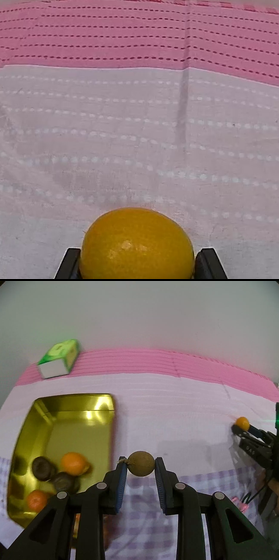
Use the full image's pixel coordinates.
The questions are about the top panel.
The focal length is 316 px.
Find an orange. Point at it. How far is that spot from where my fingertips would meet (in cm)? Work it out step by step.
Where the fingertips would meet: at (141, 264), depth ≈ 12.9 cm
Orange: at (136, 258), depth ≈ 10.0 cm
Ahead = object depth − fingertip depth = 10.0 − 12.9 = -2.9 cm
Right of the fingertips ≈ -0.2 cm
Down from the fingertips ≈ -1.0 cm
Distance = √(ahead² + right² + down²) = √((-2.9)² + (-0.2)² + (-1.0)²) = 3.1 cm
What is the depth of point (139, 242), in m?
0.103
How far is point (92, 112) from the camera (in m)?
0.186
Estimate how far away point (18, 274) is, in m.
0.121
